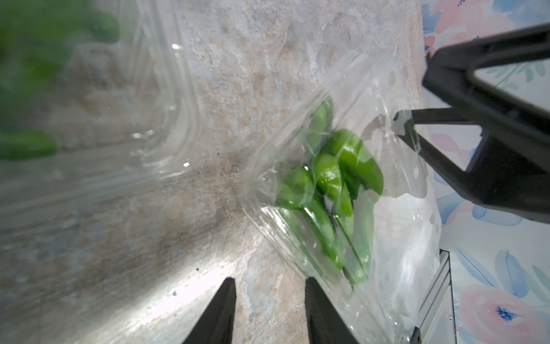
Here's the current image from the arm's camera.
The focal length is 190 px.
**Counting pixel columns from the left edge, does the container @ <115, 108> come before the middle column?**
yes

**If I draw an arrow from the gripper to the curved green pepper @ <341, 149>, does it point left or right?**
right

